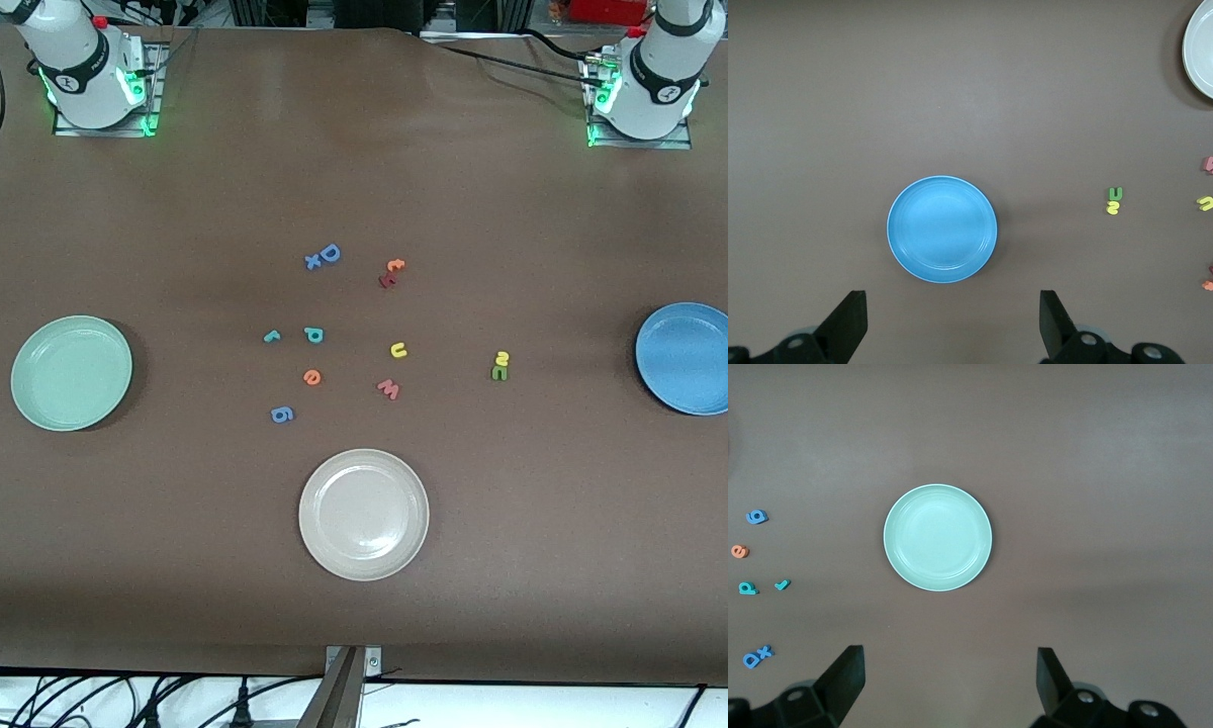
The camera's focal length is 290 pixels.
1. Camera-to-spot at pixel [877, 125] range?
532 millimetres
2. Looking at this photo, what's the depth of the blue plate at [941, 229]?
545 millimetres
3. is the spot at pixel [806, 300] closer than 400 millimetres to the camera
no
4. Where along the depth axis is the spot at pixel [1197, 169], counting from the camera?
534 millimetres
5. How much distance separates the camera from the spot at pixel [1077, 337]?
106 millimetres
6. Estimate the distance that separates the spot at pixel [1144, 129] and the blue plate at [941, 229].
414 millimetres
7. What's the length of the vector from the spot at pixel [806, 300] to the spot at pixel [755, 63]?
451 millimetres
